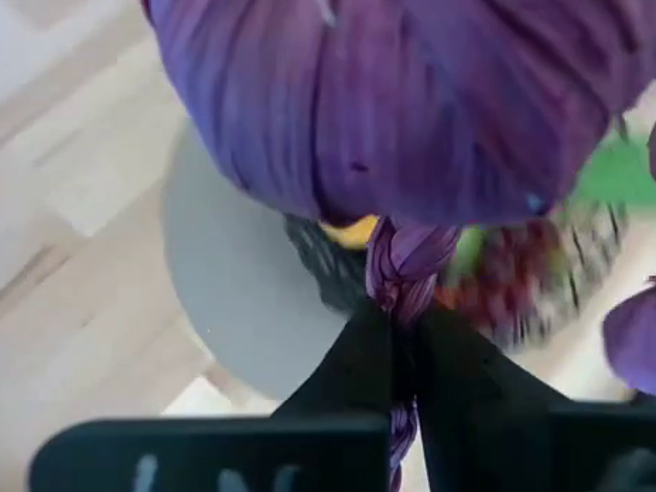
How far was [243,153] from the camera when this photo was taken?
0.255 feet

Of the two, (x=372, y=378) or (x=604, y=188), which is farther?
(x=604, y=188)

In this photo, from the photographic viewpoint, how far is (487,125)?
0.069 meters

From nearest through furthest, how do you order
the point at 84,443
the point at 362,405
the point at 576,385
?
the point at 84,443, the point at 362,405, the point at 576,385

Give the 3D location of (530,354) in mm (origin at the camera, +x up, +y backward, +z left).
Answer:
(-115, -482, -217)

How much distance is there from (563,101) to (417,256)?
0.128ft

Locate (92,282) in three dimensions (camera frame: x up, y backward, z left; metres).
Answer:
(-0.028, -0.364, 0.185)

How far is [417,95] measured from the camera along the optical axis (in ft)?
0.227

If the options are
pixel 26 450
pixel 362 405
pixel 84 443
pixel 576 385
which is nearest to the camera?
pixel 84 443

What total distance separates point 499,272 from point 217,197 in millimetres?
237

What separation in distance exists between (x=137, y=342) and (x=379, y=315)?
33.0 cm

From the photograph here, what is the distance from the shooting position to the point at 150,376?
0.373 metres

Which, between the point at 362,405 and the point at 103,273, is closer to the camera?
the point at 362,405

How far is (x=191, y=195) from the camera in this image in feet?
1.267

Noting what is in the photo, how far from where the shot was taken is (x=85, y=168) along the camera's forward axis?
0.367 meters

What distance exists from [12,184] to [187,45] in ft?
1.162

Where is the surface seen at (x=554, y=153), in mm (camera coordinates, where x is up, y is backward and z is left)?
(14, -70, -35)

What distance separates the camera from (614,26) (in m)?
0.065

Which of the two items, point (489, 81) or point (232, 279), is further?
point (232, 279)

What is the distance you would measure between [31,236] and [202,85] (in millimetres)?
349

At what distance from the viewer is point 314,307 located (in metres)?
0.412

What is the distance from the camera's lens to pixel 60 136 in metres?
0.363
